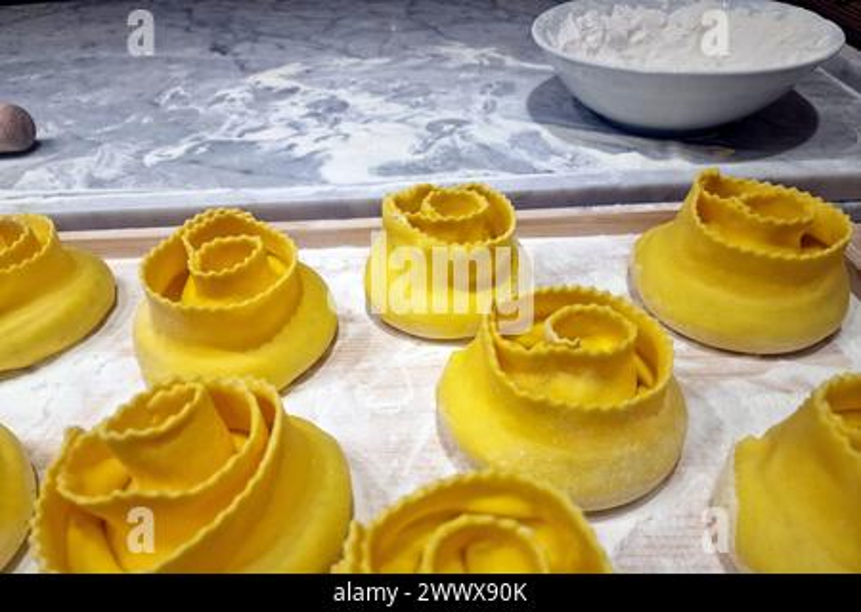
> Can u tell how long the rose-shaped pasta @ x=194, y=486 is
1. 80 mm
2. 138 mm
1.
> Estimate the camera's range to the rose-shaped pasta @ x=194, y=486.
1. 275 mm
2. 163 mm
1.
